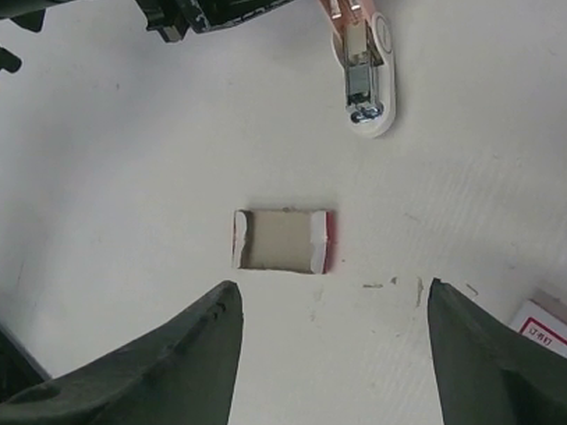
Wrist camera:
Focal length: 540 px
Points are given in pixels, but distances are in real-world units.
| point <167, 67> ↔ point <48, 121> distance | 0.179 m |
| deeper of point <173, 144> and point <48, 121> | Point <48, 121> |
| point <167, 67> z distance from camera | 0.433 m |
